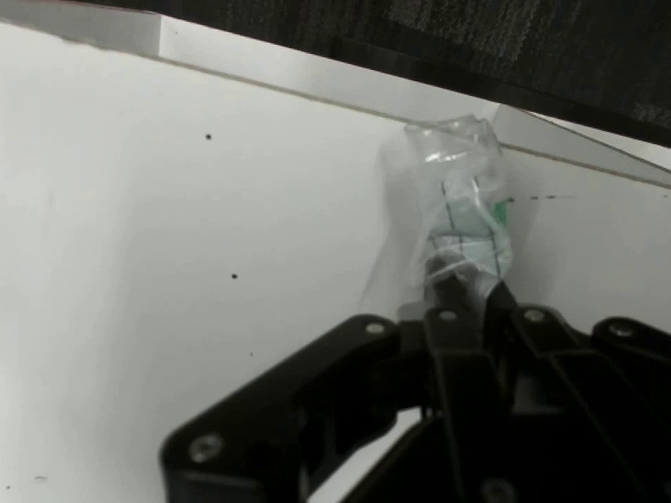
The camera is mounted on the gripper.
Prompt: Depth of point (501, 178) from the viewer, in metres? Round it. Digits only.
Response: 0.15

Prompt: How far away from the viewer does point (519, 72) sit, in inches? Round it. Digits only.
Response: 36

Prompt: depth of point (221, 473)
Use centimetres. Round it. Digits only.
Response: 8

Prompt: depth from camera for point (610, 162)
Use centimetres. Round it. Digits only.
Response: 25

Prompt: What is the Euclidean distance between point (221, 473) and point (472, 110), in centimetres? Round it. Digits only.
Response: 42

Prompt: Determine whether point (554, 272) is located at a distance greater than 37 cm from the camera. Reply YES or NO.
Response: NO

